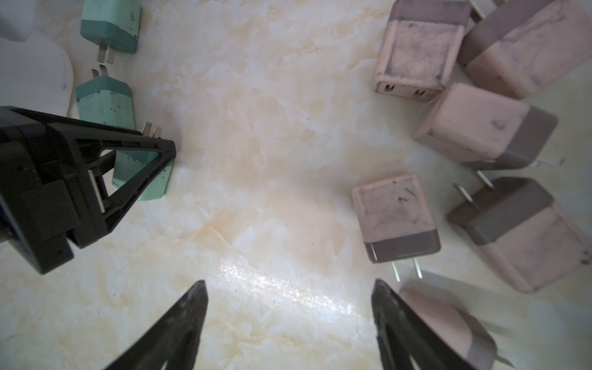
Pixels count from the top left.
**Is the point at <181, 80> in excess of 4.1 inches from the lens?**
yes

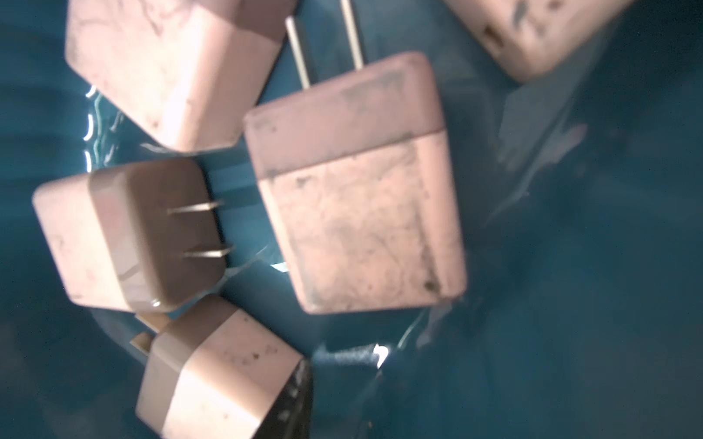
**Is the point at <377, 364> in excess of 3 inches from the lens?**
yes

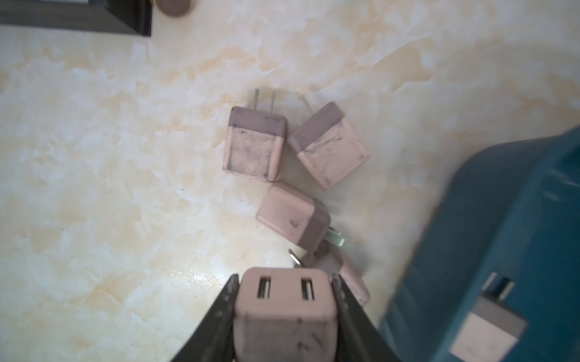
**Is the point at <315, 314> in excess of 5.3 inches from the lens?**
no

